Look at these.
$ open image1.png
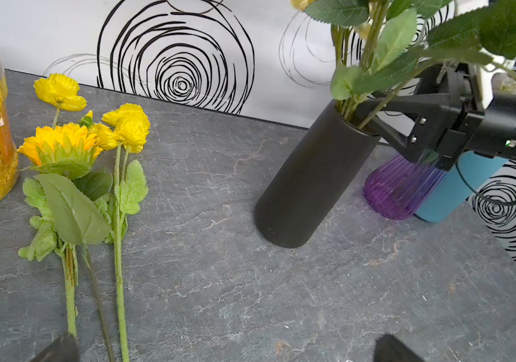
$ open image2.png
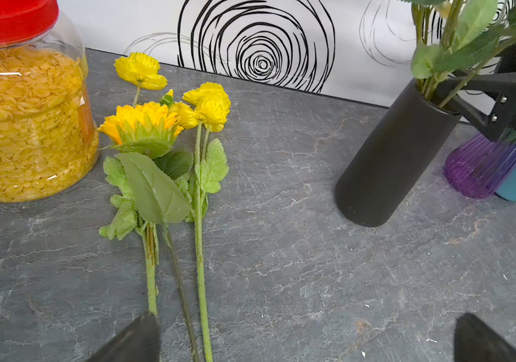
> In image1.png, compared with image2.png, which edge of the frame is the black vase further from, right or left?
right
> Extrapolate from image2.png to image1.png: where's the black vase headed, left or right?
left
